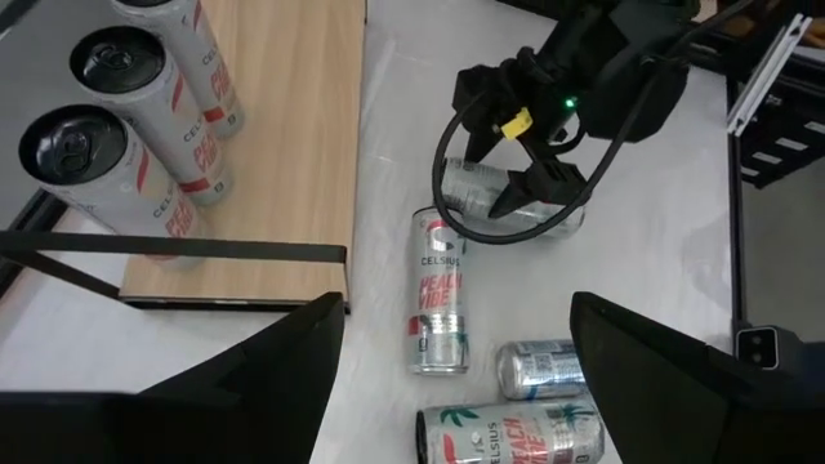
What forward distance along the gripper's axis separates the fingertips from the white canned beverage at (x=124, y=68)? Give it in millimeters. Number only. 183
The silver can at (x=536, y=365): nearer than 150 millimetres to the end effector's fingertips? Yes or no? No.
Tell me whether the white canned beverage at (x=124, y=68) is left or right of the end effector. left
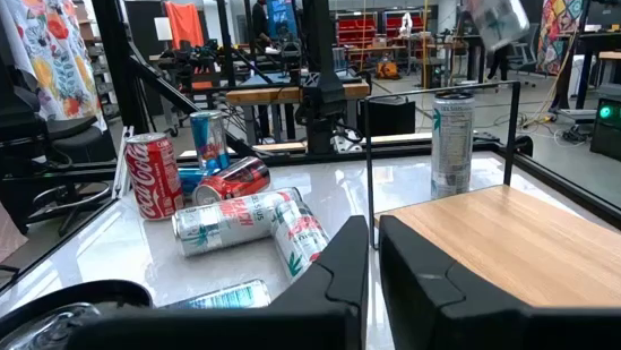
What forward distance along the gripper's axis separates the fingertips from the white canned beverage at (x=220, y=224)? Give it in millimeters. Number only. 278
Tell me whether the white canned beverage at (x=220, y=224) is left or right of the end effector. left
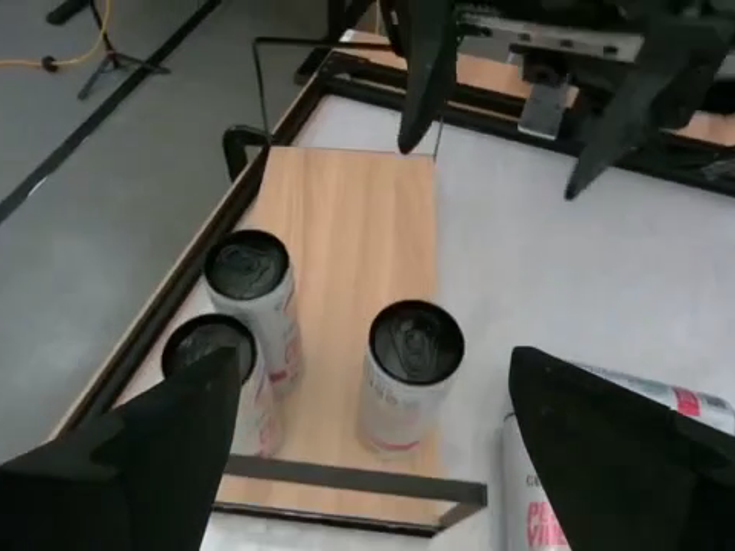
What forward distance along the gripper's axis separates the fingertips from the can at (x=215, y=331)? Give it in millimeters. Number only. 164
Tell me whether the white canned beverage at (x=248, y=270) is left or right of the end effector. left
